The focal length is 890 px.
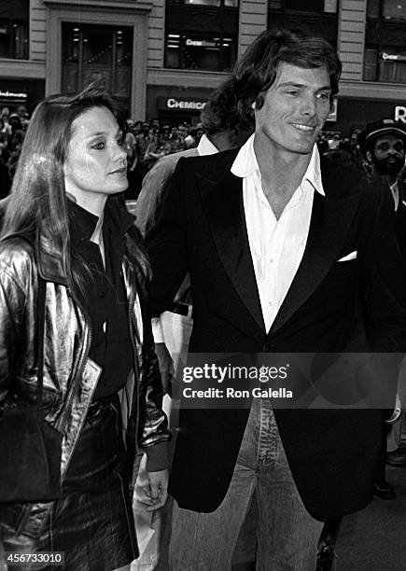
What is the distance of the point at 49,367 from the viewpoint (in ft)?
7.04

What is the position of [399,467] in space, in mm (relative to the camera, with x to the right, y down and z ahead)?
(1183, 1102, 5344)

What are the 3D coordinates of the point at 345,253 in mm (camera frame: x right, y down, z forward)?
(404, -91, 2502)

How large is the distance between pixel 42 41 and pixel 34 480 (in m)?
28.5

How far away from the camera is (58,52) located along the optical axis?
1099 inches

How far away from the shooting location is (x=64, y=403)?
84.8 inches

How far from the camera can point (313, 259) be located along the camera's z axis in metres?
2.47

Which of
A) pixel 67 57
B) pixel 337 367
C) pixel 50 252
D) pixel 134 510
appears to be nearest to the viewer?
pixel 50 252

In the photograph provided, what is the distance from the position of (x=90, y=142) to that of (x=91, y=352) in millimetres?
536

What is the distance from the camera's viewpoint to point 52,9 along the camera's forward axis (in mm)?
28234

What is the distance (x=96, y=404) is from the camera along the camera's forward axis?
223 cm

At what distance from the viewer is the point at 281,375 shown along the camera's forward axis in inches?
98.8

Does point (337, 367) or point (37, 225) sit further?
point (337, 367)

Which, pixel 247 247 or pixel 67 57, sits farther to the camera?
pixel 67 57

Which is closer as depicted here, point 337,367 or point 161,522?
point 337,367

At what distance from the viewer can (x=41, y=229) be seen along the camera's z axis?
216cm

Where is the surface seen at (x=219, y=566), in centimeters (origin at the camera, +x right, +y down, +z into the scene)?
(5, 84, 263)

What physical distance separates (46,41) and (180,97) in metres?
4.68

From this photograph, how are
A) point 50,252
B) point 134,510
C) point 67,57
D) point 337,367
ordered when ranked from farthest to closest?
1. point 67,57
2. point 134,510
3. point 337,367
4. point 50,252

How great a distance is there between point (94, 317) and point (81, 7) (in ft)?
91.6

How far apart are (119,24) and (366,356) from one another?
27696mm

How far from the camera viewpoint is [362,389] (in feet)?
8.50

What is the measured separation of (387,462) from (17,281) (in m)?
3.84
